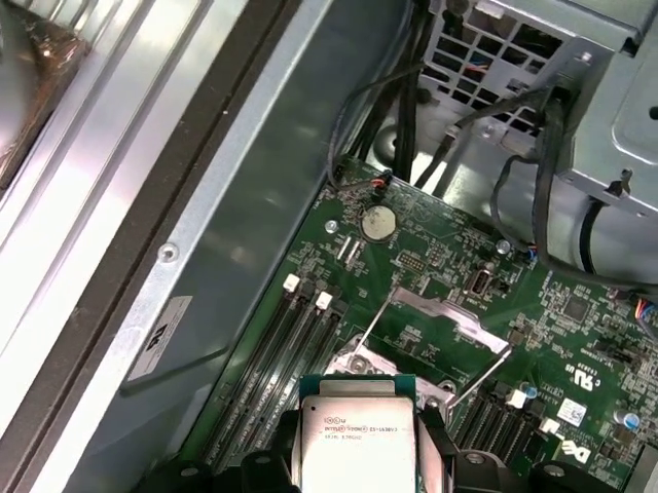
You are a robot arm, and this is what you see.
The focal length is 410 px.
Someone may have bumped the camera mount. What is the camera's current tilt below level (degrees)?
approximately 81 deg
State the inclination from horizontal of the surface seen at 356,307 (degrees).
approximately 2 deg
